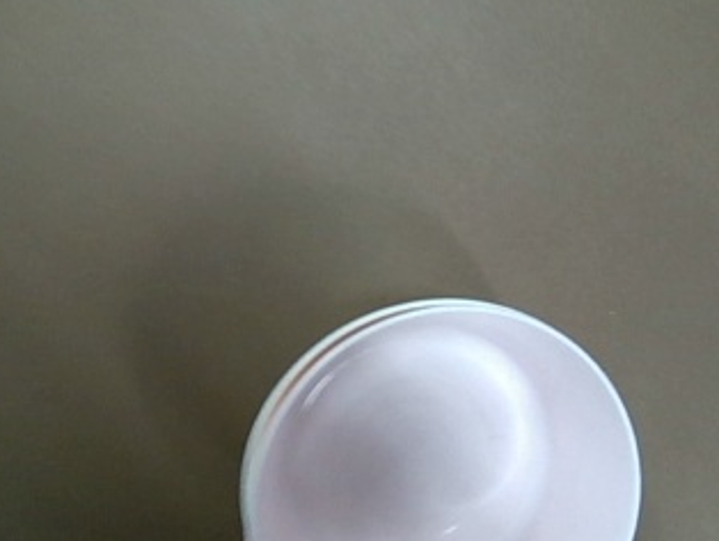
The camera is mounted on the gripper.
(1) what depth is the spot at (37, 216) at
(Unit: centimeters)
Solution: 29.4 centimeters
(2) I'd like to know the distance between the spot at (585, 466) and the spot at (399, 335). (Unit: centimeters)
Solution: 7.6 centimeters
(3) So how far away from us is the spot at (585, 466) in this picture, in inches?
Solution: 11.7 inches
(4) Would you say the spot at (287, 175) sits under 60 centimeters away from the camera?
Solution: yes
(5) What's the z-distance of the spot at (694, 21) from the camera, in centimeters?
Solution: 29.5 centimeters
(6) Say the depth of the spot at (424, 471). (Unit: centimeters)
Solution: 30.9 centimeters
